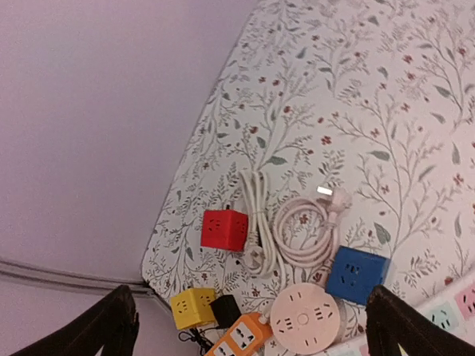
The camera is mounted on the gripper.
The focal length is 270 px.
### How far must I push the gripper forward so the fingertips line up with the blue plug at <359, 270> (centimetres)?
Around 13.5 centimetres forward.

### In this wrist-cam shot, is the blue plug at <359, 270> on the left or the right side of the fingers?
From what I can see, right.

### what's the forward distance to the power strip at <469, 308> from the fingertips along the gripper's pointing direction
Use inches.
About 2.2 inches along the axis.

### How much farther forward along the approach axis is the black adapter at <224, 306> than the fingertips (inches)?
About 7.8 inches, forward only.

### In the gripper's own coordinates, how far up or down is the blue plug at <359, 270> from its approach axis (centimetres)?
In the gripper's frame, the vertical correction needed to align with the blue plug at <359, 270> is 13.3 centimetres down.

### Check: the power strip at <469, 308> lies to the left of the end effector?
No

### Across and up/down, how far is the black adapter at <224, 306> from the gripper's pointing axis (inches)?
The gripper should go 1.6 inches to the left and 11.1 inches down.

